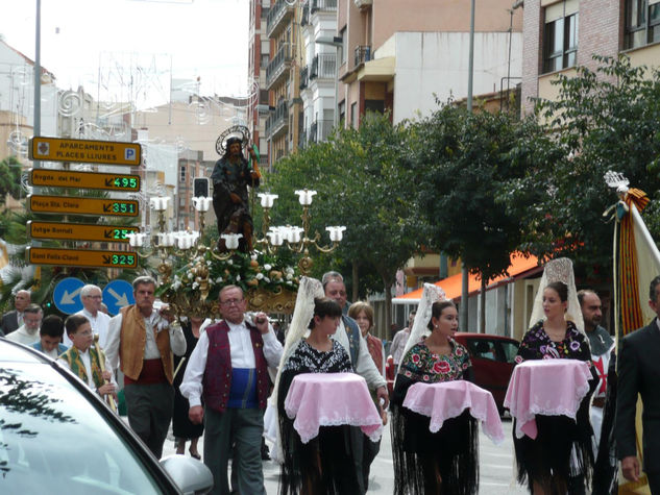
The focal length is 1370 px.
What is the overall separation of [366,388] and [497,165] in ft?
73.8

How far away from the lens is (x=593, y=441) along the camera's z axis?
10406mm

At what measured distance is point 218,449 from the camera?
399 inches

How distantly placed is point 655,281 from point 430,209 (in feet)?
81.7

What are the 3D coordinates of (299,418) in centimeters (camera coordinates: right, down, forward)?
(-21, 118, 941)

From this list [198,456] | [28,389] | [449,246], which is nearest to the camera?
[28,389]

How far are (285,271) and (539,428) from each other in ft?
19.4

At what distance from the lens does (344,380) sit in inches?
373

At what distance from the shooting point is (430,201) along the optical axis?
104ft

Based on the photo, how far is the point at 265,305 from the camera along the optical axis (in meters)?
15.3

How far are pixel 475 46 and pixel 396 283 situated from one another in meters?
10.6

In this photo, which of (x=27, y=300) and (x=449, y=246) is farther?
(x=449, y=246)

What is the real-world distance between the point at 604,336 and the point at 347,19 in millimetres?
54566

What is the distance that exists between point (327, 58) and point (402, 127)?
22.7 metres

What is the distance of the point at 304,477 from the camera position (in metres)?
9.55

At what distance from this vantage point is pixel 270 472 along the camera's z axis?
13992 mm

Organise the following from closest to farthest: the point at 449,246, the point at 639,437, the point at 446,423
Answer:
the point at 639,437
the point at 446,423
the point at 449,246

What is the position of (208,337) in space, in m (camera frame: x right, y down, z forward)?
(-0.90, 0.66, 10.12)

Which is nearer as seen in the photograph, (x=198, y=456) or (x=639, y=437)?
(x=639, y=437)

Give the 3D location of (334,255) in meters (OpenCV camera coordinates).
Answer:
(0.15, 0.29, 48.25)

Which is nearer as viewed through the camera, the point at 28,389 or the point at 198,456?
the point at 28,389

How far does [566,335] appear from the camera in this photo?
33.0ft

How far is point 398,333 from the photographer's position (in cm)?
2095
